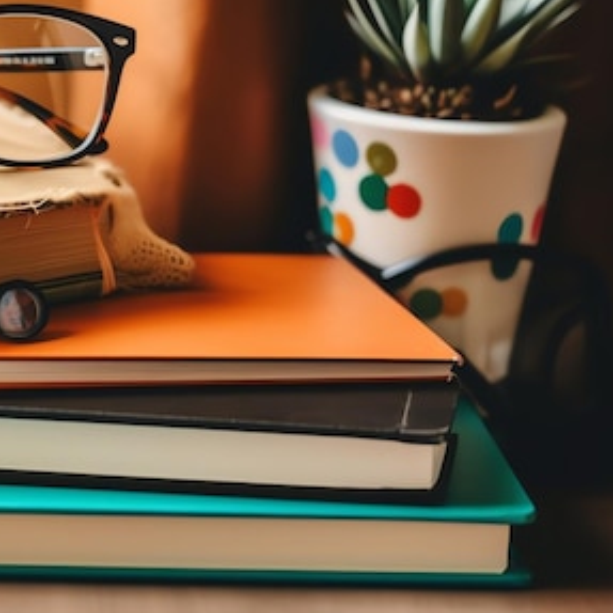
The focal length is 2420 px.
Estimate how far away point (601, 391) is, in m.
0.769
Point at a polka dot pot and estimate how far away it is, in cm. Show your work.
Position in the image: (438, 210)
Opposite edges: (321, 90), (522, 302)
Size in pixels = √((522 − 321)² + (302 − 90)²) = 292 px
Physical size ≈ 8.7 cm
Distance = focal length × physical size / size in pixels = 2420 × 8.7 / 292 = 72.1 cm
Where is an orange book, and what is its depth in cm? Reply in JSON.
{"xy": [159, 336], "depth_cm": 65.7}
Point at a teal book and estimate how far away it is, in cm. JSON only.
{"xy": [114, 530], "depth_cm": 64.0}
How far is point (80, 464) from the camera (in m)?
0.640
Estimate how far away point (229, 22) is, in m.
0.752
